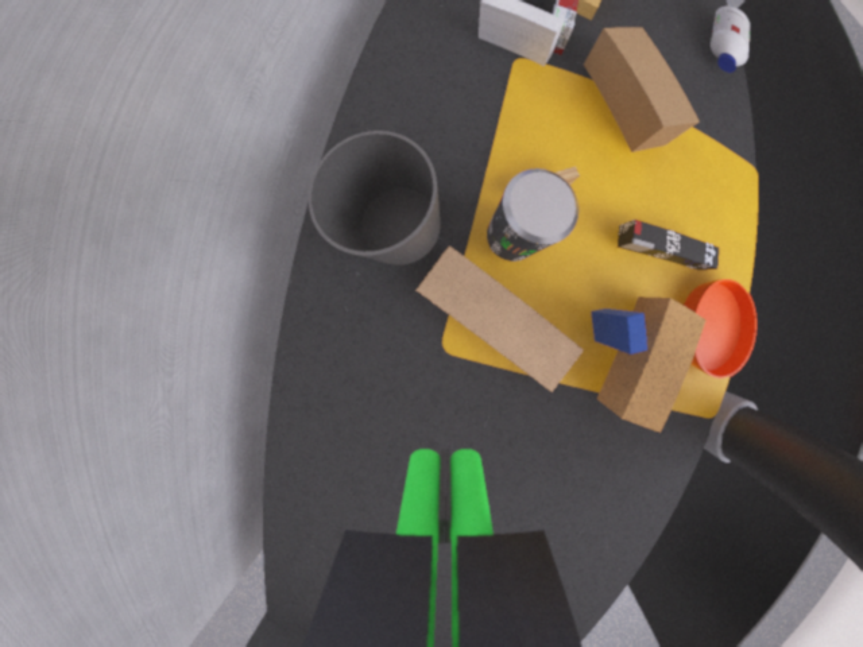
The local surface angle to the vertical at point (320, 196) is 1 deg.
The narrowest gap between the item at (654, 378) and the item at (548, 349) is 51 mm.
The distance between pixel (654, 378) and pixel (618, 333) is 61 mm.
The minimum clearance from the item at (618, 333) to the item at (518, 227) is 90 mm.
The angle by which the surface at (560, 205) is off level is 0 deg.
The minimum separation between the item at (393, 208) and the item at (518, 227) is 44 mm.
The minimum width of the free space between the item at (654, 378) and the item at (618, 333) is 17 mm.
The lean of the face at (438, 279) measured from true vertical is 90 deg.
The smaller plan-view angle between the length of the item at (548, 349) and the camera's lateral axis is 36 deg.
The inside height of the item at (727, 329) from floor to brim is 27 mm.
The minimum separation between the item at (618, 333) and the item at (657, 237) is 69 mm.
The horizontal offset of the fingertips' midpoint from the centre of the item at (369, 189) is 143 mm.
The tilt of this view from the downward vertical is 6 deg.
